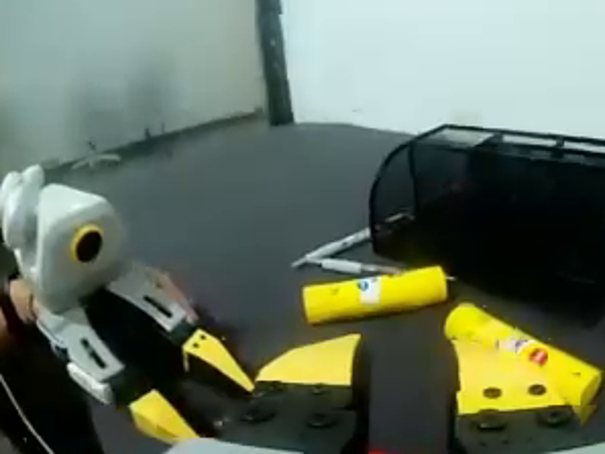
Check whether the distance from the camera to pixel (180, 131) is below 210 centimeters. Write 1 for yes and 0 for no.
1

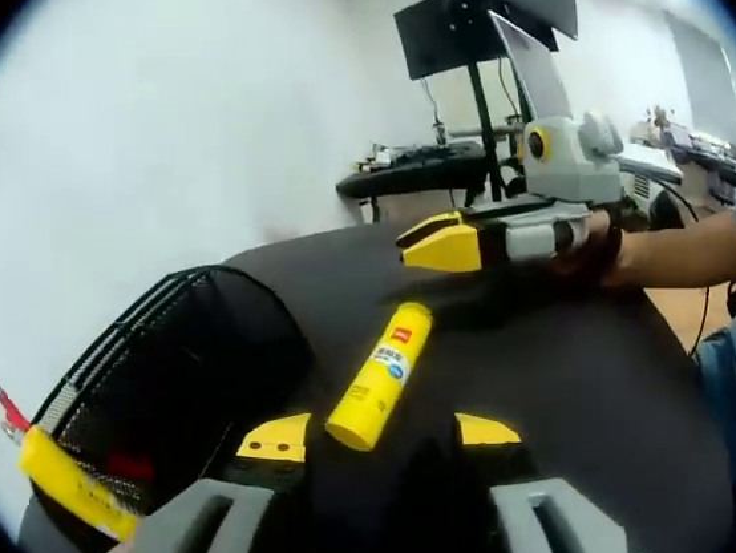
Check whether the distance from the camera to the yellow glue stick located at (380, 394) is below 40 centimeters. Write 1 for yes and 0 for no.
1

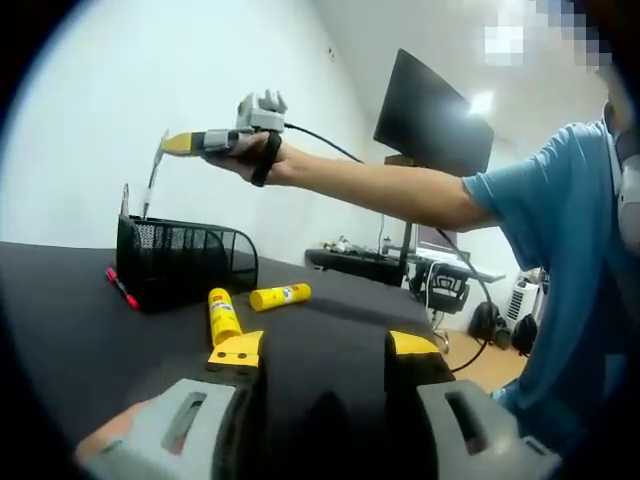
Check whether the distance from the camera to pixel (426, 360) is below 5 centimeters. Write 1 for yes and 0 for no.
0

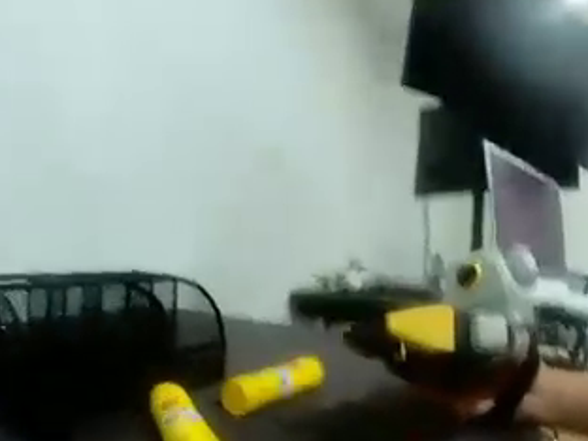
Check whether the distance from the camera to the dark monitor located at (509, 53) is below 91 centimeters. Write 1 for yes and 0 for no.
1

